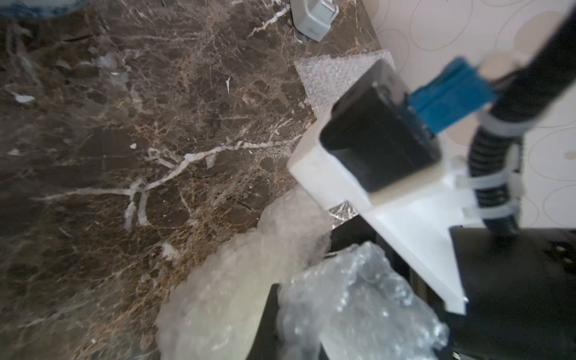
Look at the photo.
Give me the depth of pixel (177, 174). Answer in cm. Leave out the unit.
16
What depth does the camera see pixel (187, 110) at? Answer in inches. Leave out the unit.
7
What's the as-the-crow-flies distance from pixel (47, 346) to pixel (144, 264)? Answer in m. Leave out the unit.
0.05
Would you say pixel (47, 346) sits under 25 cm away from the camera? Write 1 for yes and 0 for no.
1
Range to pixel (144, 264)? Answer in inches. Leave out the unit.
5
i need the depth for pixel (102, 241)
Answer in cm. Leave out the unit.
13
